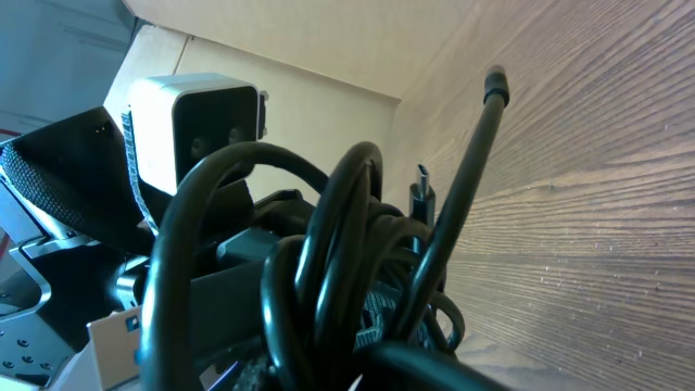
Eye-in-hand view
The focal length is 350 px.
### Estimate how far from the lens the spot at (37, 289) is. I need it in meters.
0.187 meters

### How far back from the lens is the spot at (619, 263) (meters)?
0.241 meters

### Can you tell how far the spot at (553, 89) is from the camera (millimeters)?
354 millimeters

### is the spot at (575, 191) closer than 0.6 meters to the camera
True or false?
true

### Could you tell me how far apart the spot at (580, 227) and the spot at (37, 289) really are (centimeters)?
36.8 centimeters

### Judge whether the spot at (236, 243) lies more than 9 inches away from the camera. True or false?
false

